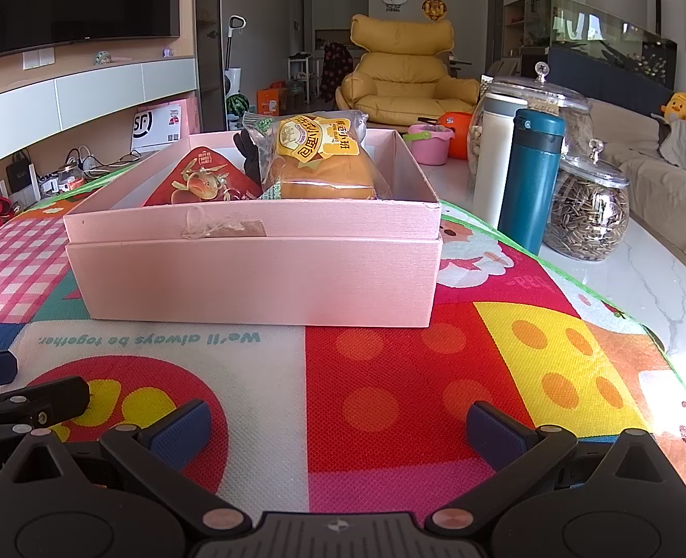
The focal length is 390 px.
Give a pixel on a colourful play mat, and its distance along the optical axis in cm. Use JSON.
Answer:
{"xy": [489, 356], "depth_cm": 18.1}

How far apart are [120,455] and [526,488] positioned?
3.23 inches

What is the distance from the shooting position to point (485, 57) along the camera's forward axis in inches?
176.75

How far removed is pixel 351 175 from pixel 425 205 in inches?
1.65

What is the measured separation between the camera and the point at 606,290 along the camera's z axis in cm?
47.1

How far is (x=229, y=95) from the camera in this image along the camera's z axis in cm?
258.4

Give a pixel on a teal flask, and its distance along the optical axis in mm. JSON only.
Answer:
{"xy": [531, 179], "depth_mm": 426}

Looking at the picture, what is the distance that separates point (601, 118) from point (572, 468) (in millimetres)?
2195

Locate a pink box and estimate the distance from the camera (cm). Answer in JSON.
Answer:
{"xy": [254, 283], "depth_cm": 18.7}

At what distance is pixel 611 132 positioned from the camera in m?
1.587

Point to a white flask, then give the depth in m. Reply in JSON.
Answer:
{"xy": [495, 158], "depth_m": 0.530}

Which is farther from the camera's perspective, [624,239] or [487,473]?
[624,239]

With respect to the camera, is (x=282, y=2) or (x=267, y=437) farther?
(x=282, y=2)

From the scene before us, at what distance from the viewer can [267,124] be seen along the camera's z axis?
21.7 centimetres

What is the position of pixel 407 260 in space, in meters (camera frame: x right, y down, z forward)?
(0.030, -0.009, 0.179)

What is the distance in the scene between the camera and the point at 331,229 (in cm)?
17.3

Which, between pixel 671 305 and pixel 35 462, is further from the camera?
pixel 671 305

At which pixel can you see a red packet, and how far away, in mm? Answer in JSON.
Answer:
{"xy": [199, 181], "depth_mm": 207}

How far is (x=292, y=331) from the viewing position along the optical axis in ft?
0.646

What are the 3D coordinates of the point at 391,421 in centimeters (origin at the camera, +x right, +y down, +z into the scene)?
(2.0, 5.7, 15.0)

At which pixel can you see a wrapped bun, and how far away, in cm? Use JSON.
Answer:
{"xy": [319, 160], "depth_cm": 18.2}

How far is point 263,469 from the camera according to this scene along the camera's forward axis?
0.129 m

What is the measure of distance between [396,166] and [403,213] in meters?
0.166
